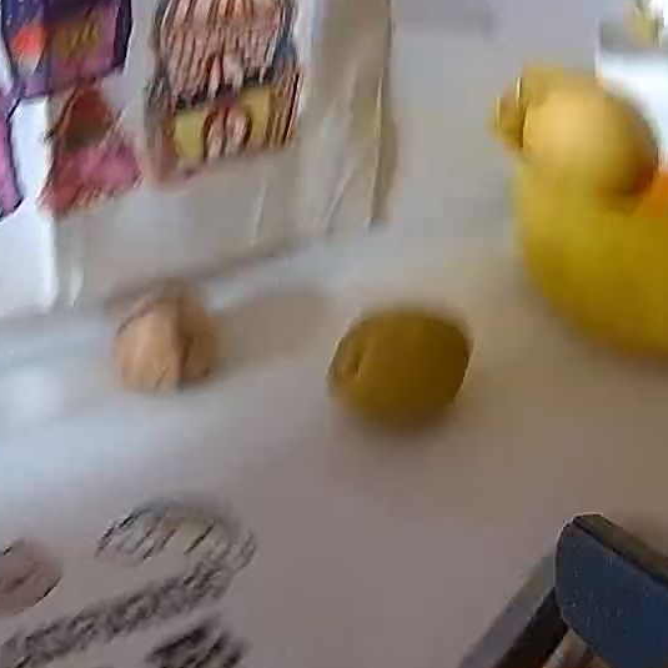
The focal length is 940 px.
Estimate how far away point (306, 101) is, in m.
0.45
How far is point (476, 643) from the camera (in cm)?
31.0
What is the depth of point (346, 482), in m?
0.38
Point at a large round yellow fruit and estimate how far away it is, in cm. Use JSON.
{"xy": [579, 127], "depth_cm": 38.9}
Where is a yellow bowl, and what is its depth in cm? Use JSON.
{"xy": [656, 286], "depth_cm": 40.7}
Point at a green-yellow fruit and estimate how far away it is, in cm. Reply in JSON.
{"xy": [400, 365], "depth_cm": 38.5}
